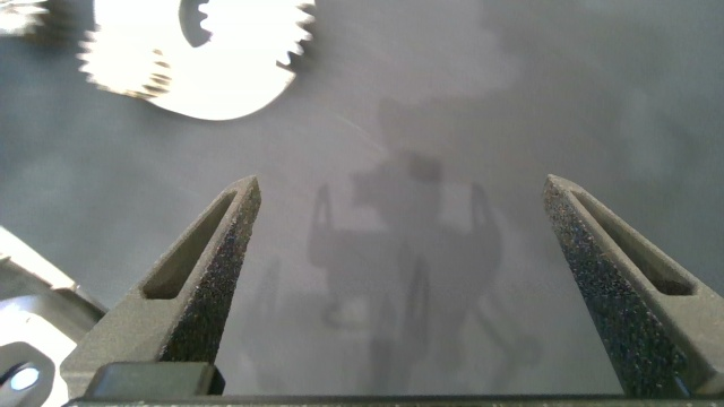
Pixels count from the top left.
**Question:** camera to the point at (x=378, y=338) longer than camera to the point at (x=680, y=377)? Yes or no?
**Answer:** Yes.

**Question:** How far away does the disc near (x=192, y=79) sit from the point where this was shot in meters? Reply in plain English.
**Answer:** 0.249 m or so.

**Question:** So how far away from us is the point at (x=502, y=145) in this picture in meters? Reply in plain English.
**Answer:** Maybe 0.240 m.

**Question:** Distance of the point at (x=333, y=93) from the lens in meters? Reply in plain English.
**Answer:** Its depth is about 0.248 m.

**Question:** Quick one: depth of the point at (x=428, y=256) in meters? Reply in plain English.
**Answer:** Depth: 0.254 m.

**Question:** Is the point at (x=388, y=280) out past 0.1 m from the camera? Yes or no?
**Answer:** Yes.

